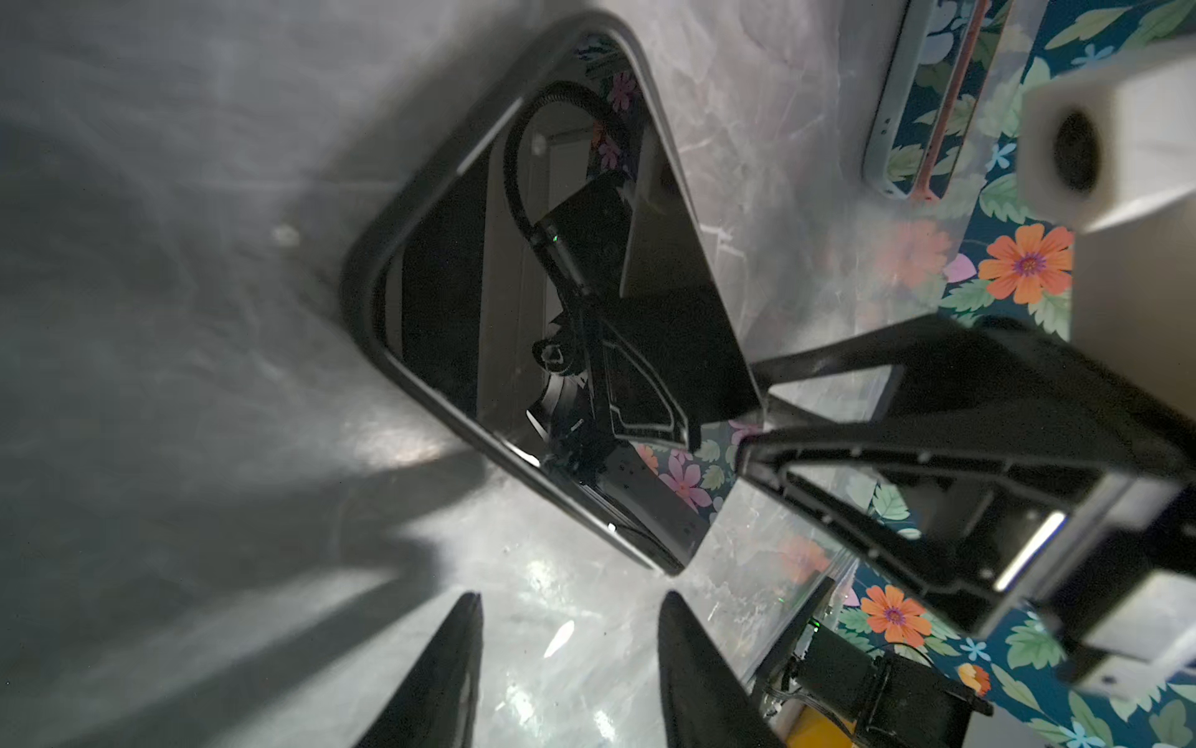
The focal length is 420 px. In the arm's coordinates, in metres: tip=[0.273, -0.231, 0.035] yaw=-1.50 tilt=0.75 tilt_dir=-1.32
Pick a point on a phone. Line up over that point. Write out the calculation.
Phone: at (529, 294)
Going straight down, the gripper lands at: (504, 555)
Error right in the image: about 0.007 m
Error up in the image: about 0.065 m
Image right, in the arm's axes = (cos(yaw), sin(yaw)) = (cos(-1.50), sin(-1.50)) = (0.071, -0.997)
Image up, in the arm's axes = (-sin(yaw), cos(yaw)) = (0.997, 0.071)
Move = error right * image right + error up * image up = 0.007 * (0.071, -0.997) + 0.065 * (0.997, 0.071) = (0.065, -0.002) m
New position = tip + move = (0.273, -0.231) + (0.065, -0.002) = (0.338, -0.233) m
Length of the move = sqrt(0.065^2 + (-0.002)^2) = 0.065 m
Lined up already (within 0.02 m)? 0.065 >= 0.02, so no
